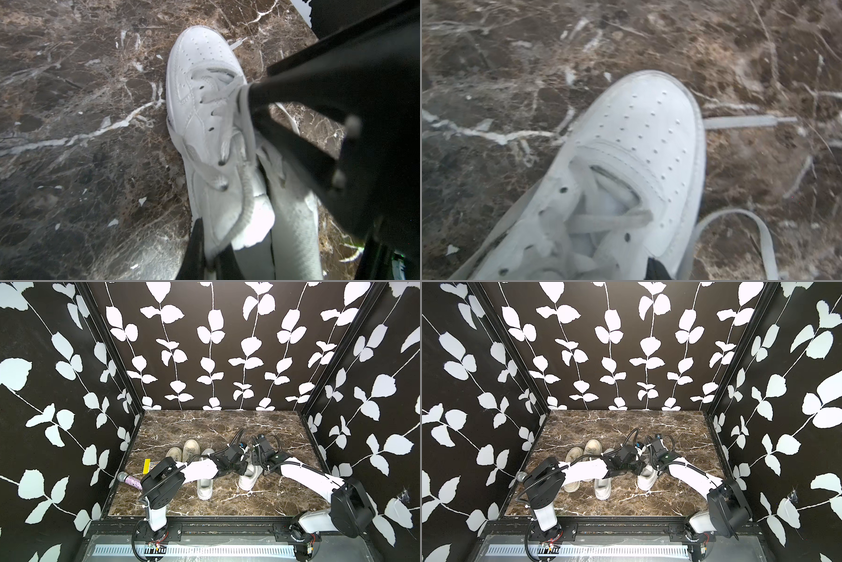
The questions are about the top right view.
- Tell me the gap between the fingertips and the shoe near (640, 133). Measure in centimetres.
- Around 7 cm, I'd say.
